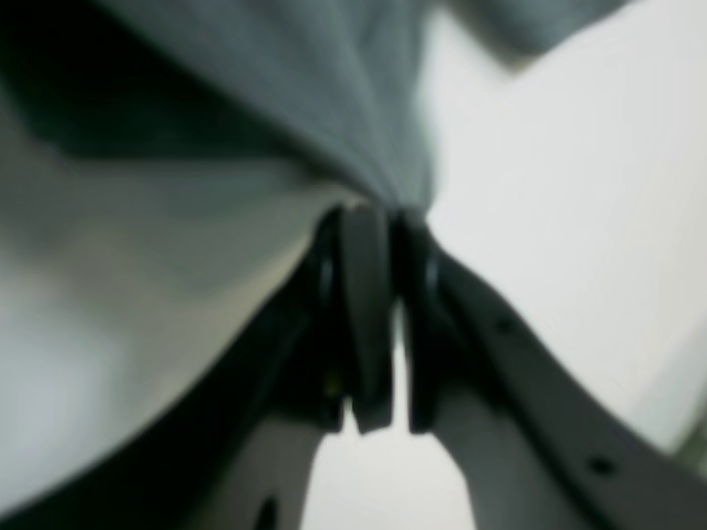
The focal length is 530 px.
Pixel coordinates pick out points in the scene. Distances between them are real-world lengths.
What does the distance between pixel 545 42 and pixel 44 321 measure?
19.8 centimetres

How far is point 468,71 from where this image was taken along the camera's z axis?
0.192m

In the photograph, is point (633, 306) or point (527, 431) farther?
point (633, 306)

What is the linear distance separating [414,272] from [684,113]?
0.932 ft

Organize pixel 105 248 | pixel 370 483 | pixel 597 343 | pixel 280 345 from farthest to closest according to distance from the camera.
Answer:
1. pixel 597 343
2. pixel 370 483
3. pixel 105 248
4. pixel 280 345

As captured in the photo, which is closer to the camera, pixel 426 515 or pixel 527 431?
pixel 527 431

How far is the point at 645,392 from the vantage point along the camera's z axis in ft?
1.215

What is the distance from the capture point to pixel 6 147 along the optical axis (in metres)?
0.119

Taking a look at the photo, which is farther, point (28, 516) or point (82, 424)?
point (82, 424)

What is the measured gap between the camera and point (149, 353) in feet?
0.488

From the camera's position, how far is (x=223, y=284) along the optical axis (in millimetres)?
156

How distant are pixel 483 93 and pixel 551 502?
0.171 metres

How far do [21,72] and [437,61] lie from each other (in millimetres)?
122

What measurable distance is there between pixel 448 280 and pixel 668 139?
26.9 centimetres

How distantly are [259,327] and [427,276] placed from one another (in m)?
0.030

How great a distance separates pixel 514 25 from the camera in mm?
198

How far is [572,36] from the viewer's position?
8.60 inches

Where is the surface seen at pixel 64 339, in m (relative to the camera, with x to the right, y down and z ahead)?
(-0.071, 0.019, 0.136)

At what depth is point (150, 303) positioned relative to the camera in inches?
5.73

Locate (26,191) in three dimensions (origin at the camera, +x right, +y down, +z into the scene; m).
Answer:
(-0.072, -0.016, 0.123)

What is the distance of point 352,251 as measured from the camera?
0.328 ft

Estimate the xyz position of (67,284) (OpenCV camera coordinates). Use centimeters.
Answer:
(-6.9, 0.5, 13.3)

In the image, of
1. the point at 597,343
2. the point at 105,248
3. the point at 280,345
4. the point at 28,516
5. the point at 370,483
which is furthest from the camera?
the point at 597,343
